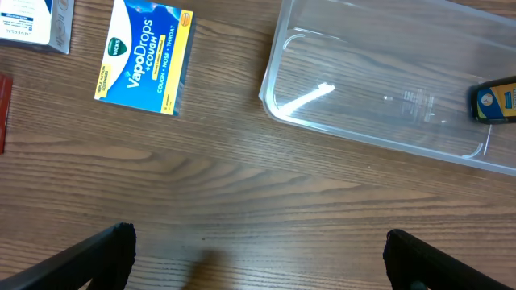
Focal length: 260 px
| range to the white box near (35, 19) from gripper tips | 0.309 m |
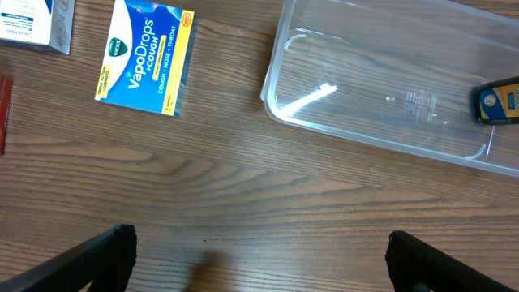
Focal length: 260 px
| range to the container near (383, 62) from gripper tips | 0.307 m |
